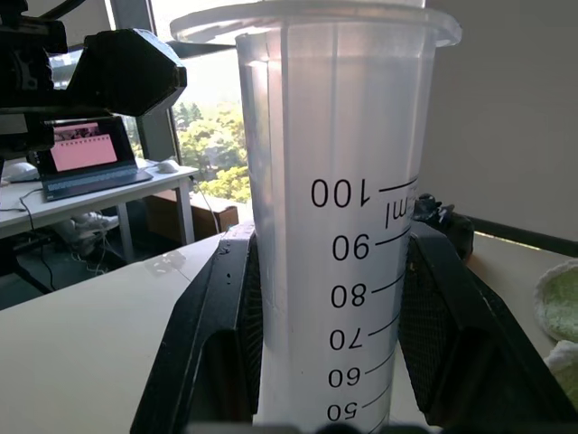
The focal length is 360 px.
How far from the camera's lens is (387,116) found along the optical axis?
63 mm

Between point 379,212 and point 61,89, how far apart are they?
14.3 centimetres

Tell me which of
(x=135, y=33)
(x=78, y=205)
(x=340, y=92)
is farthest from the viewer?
(x=78, y=205)

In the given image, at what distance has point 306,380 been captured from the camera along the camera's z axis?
0.275ft

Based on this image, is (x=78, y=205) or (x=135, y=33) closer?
(x=135, y=33)

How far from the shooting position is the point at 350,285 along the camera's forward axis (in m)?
0.072

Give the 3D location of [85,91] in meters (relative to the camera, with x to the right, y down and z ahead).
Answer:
(-0.081, -0.051, 0.145)

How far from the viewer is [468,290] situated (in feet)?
0.214

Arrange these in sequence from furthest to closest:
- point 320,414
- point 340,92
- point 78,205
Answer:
point 78,205 > point 320,414 > point 340,92

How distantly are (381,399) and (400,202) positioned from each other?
0.169 ft

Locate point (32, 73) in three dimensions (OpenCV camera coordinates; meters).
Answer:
(-0.098, -0.055, 0.137)

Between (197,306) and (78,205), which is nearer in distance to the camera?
(197,306)

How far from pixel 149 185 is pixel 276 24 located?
3.608ft

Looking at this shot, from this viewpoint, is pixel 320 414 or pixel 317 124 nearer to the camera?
pixel 317 124

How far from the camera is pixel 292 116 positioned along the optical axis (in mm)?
63

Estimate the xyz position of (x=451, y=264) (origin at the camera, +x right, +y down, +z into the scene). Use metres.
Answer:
(0.033, 0.009, 0.070)

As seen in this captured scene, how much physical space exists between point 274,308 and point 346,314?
16mm

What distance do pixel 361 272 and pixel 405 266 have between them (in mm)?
13

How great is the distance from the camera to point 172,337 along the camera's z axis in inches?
2.42

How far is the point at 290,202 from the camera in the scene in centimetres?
6.8

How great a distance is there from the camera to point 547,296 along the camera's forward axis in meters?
0.355

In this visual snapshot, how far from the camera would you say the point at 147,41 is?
0.436 feet
